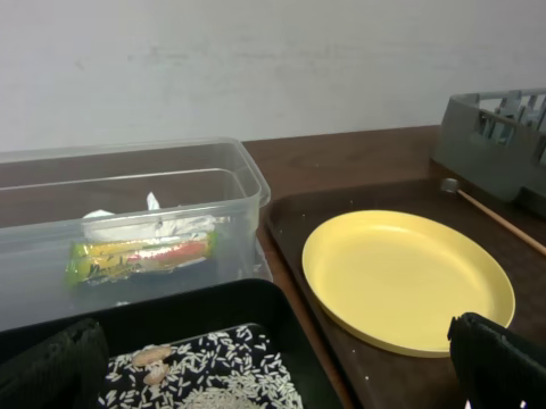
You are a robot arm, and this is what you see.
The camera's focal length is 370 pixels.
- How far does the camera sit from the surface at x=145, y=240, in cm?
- 26.0 cm
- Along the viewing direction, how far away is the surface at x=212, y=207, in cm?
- 26.1 cm
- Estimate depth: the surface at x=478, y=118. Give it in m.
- 0.511 m
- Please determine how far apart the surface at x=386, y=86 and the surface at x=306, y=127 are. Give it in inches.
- 6.4 in
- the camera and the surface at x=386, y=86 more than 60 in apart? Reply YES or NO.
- NO
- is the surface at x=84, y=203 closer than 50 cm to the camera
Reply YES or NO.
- YES
